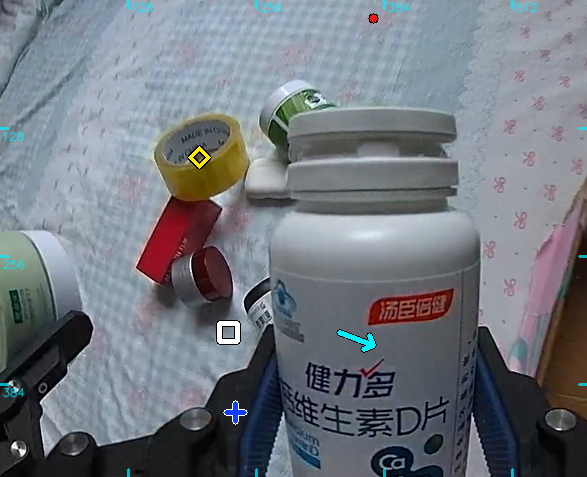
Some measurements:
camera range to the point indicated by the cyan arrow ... 8.1 centimeters
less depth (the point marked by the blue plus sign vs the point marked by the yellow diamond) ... The point marked by the blue plus sign
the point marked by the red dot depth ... 44.0 centimeters
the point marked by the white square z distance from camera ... 42.0 centimeters
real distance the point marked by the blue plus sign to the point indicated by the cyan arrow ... 3.3 centimeters
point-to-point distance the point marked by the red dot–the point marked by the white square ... 38.2 centimeters
